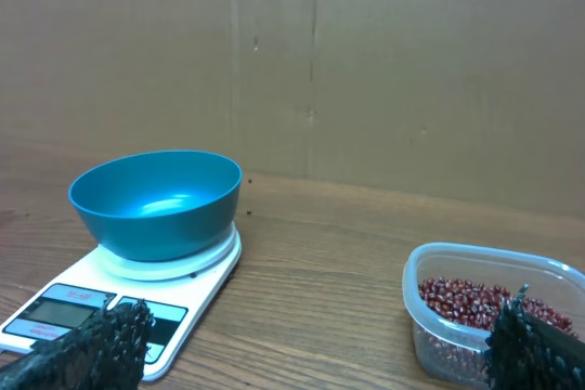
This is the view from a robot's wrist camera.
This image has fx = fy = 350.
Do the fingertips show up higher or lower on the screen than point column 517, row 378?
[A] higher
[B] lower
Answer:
A
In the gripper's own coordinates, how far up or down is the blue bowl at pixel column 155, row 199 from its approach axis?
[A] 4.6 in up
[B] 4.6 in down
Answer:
B
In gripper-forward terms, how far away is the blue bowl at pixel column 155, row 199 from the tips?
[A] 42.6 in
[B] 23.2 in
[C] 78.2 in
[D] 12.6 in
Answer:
D
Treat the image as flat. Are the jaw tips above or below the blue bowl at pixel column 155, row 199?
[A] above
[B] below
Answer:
B
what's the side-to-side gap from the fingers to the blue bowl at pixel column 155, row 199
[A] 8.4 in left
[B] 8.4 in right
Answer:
A
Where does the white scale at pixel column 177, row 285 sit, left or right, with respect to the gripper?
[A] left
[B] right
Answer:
A
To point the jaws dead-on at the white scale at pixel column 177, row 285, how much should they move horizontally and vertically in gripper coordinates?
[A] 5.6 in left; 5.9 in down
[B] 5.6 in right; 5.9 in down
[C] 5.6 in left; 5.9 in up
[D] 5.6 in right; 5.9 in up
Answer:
A
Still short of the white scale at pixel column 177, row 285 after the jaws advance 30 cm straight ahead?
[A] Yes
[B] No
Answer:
B
